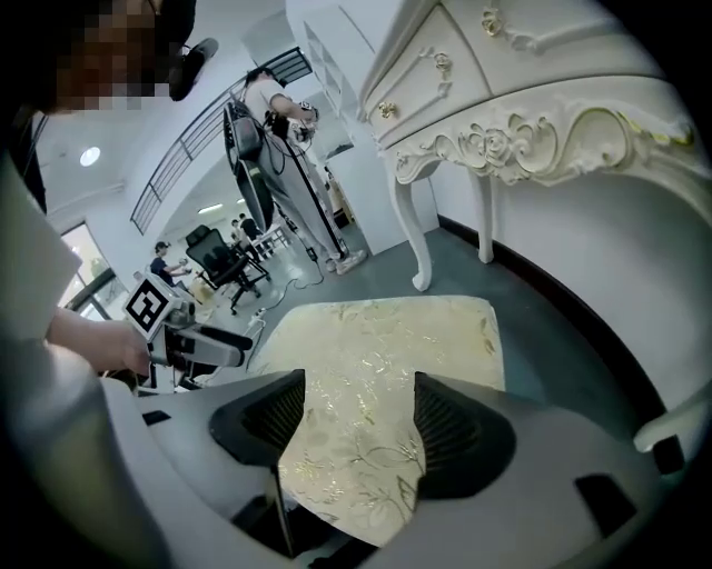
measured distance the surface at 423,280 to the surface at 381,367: 0.670 m
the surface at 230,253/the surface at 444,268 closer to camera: the surface at 444,268
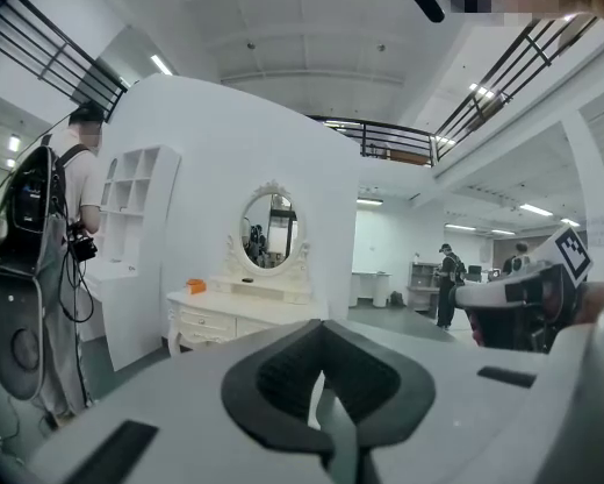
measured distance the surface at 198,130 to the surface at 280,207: 1.241 m
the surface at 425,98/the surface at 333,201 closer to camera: the surface at 333,201
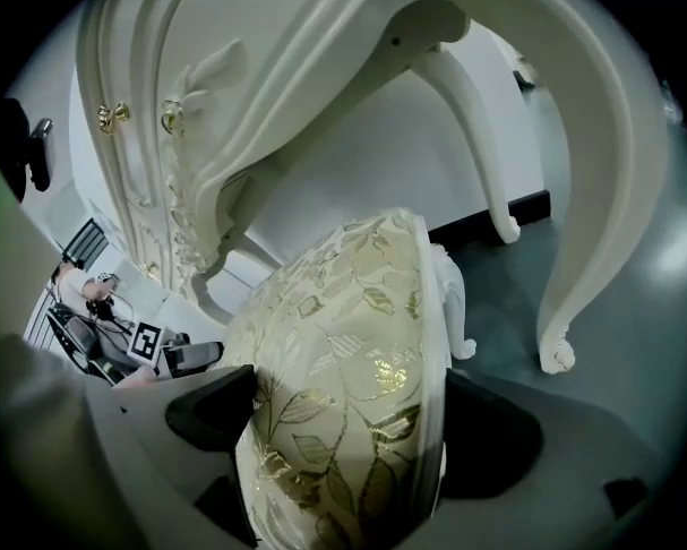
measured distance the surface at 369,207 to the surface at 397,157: 0.185 m
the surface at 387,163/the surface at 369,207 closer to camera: the surface at 387,163
